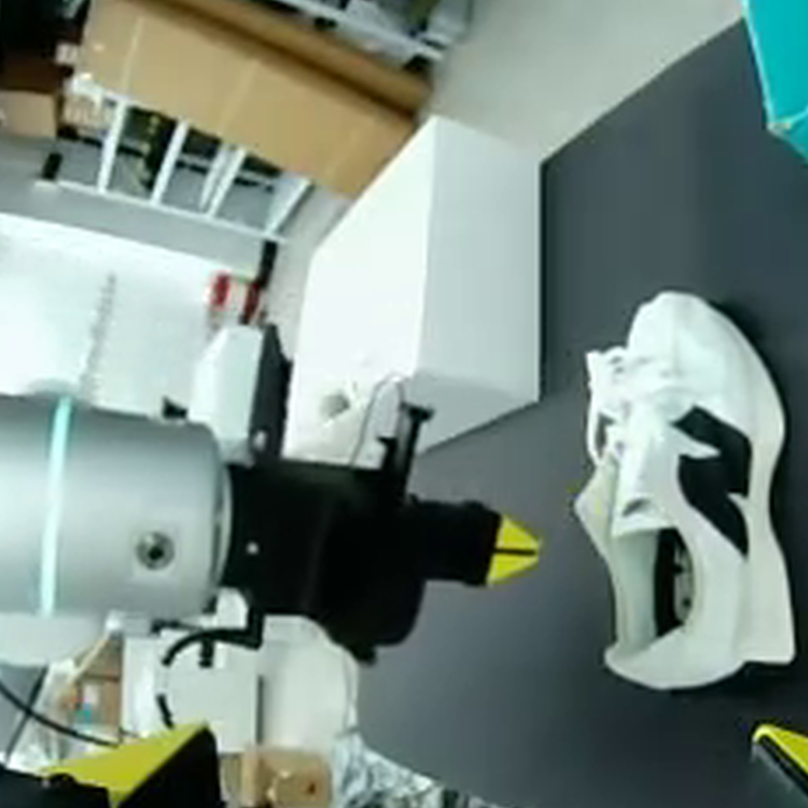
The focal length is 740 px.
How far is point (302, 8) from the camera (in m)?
2.962
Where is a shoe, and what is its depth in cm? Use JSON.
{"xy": [687, 421], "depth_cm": 47.4}
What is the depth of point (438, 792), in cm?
201.3
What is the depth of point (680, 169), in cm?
60.9
